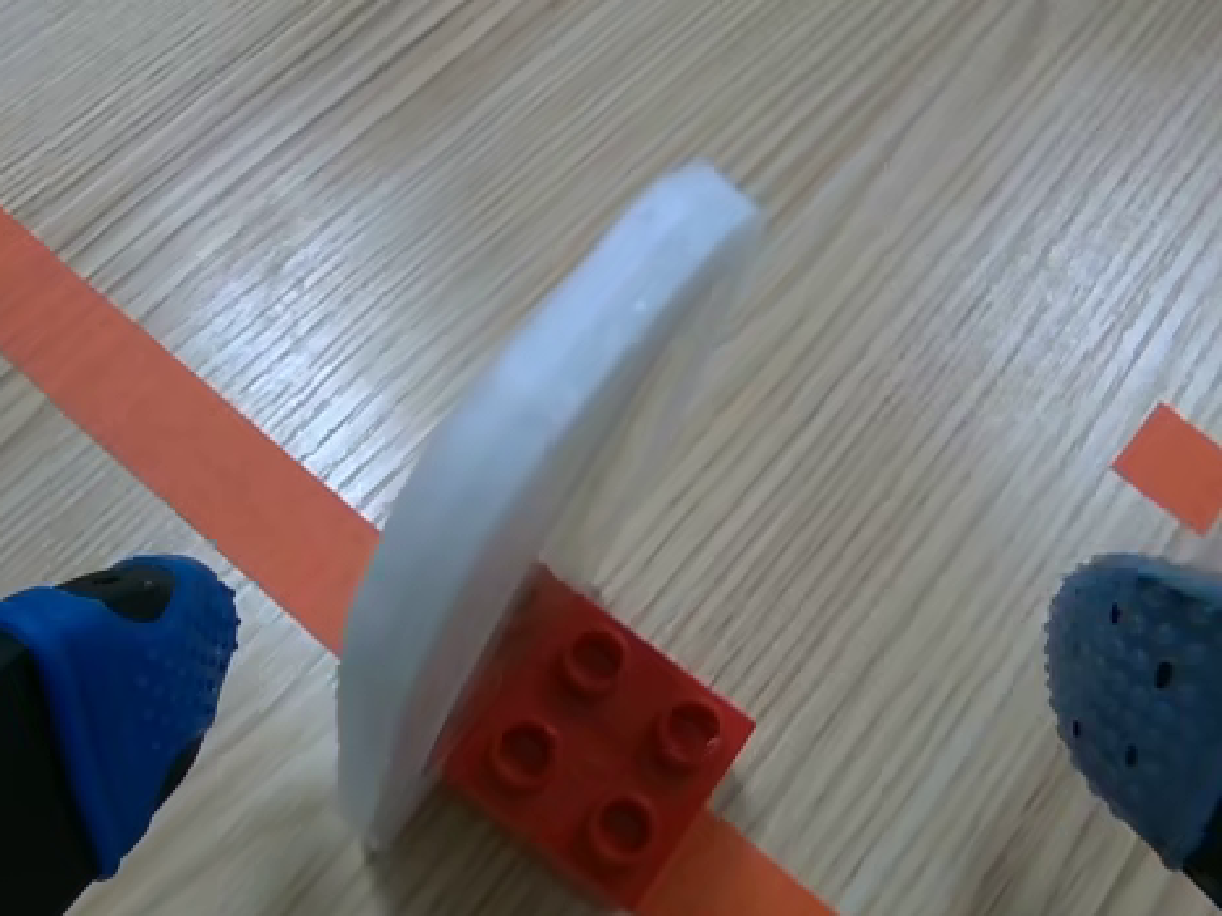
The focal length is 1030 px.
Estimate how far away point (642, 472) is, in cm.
18.0
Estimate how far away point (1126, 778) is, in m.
0.10
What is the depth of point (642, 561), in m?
0.17
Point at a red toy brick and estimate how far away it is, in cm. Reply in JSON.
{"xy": [605, 744], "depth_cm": 14.3}
